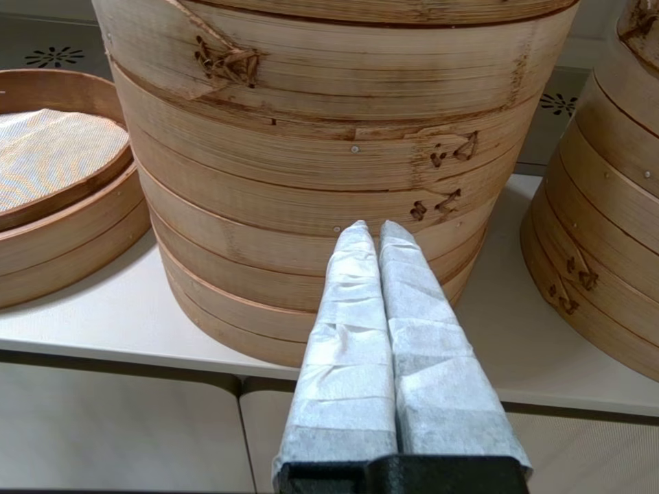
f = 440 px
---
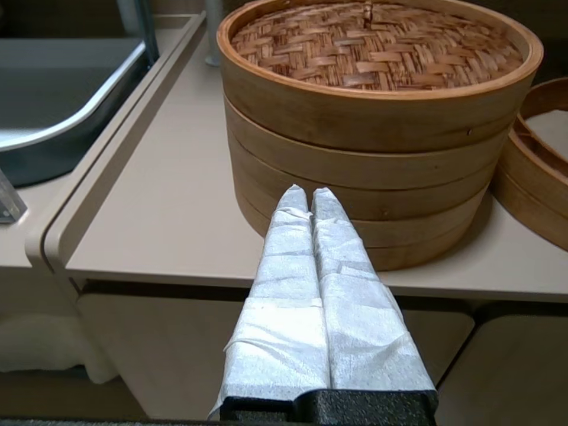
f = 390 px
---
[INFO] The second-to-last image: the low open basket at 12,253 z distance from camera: 0.282 metres.
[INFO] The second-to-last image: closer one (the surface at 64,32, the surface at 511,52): The surface at 511,52.
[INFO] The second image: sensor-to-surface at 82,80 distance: 0.600 metres.
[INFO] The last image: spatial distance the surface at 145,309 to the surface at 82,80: 0.419 metres.
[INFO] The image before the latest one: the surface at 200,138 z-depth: 0.186 metres.
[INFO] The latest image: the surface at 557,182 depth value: 0.333 metres.
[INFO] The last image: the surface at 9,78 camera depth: 0.609 metres.
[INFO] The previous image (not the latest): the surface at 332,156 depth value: 0.180 metres.
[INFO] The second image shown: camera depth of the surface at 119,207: 0.392 metres.
